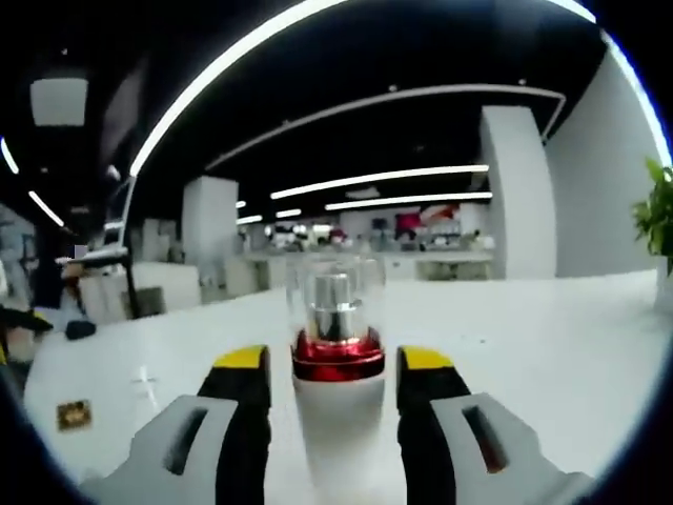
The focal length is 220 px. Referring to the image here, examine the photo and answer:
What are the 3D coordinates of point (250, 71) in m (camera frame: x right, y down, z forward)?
(-0.975, -2.098, 1.817)

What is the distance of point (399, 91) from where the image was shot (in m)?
2.019

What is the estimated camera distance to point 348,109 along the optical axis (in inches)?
98.86

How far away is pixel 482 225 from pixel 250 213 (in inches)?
213.04

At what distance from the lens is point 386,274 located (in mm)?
2291

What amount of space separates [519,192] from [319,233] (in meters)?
4.219

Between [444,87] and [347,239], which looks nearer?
[444,87]

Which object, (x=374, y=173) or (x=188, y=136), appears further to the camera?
(x=374, y=173)

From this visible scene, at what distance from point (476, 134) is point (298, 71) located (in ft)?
9.182

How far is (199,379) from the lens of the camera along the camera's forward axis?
22.8 centimetres

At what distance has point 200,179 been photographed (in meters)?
4.027

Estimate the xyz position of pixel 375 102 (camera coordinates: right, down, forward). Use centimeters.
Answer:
(50.7, -185.2, 229.2)

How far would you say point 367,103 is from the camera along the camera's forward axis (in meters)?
2.301

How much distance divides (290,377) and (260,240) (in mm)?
5250

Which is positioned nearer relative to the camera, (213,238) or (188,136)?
(188,136)

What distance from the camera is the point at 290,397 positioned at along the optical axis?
0.217 m

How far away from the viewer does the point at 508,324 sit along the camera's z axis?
1.118 feet
